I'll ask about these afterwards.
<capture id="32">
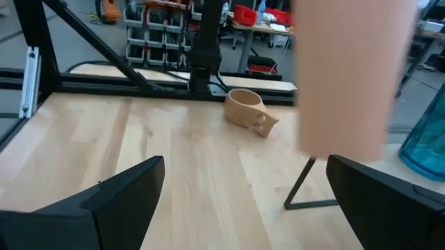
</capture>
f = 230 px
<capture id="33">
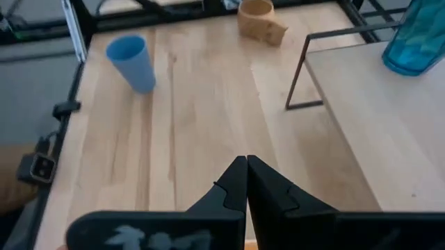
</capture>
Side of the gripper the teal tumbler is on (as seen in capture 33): right
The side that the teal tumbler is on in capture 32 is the right.
